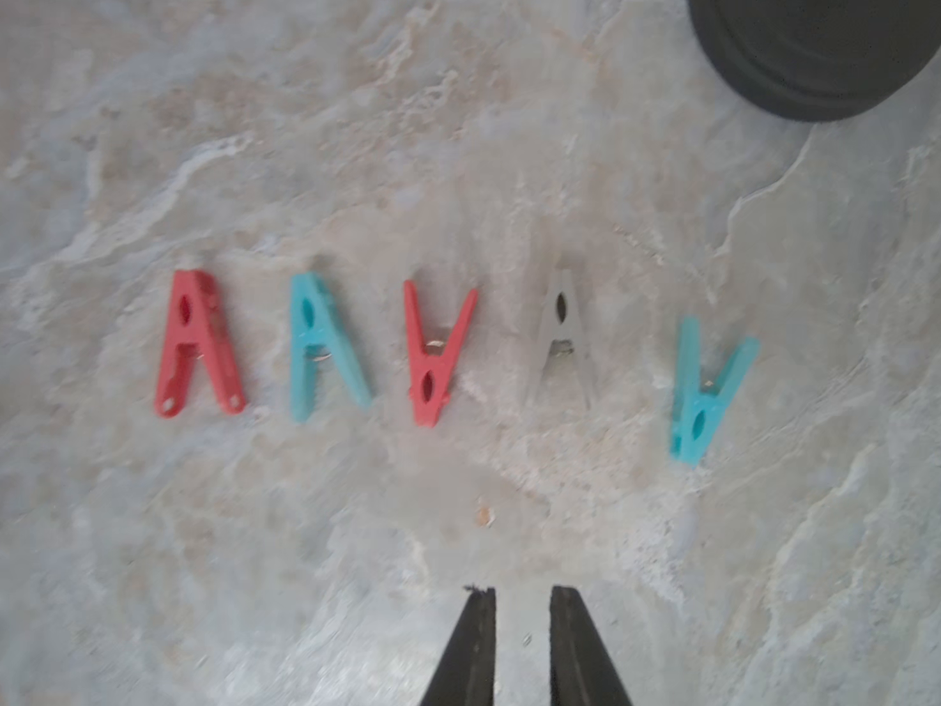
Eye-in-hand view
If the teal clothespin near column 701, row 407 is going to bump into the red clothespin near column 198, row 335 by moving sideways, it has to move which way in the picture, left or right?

Left.

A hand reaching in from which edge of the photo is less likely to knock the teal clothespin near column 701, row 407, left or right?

Left.

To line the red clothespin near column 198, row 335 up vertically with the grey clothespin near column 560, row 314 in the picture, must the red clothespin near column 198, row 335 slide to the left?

No.

